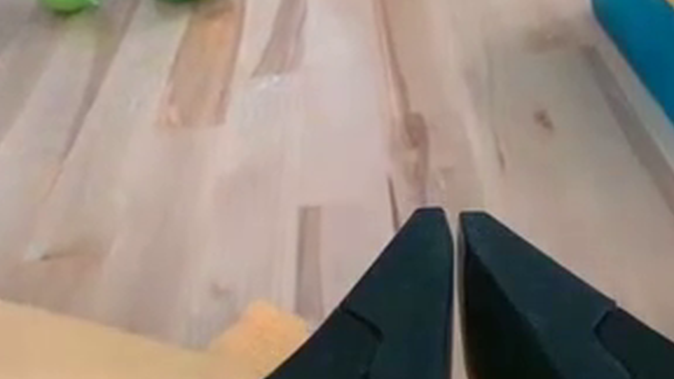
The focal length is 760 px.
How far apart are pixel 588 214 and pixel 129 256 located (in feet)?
0.681

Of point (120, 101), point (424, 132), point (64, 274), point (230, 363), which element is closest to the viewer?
point (230, 363)

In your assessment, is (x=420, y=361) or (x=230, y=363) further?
(x=230, y=363)

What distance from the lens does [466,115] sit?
1.336 feet

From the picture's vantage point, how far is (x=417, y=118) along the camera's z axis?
1.354 feet

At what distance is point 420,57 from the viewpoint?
1.522 feet

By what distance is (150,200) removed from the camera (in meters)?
0.393

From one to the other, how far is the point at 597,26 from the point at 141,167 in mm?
284

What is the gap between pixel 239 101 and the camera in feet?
1.496

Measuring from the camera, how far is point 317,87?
1.491ft

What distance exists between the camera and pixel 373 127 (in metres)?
0.411

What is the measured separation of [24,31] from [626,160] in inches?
17.85

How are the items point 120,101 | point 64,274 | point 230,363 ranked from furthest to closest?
1. point 120,101
2. point 64,274
3. point 230,363

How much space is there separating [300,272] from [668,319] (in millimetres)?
149

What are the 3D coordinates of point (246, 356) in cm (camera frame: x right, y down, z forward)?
(-3.2, 6.1, 29.4)

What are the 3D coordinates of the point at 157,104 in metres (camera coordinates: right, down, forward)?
(-0.107, -0.052, 0.468)

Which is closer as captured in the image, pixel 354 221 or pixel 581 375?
pixel 581 375

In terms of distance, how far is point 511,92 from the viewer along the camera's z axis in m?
0.417

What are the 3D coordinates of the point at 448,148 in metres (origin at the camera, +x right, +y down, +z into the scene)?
(0.057, -0.021, 0.387)

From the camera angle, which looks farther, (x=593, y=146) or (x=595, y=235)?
(x=593, y=146)

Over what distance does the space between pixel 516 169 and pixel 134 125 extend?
0.223 m

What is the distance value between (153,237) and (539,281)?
30.8cm

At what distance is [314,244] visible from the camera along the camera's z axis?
0.346m
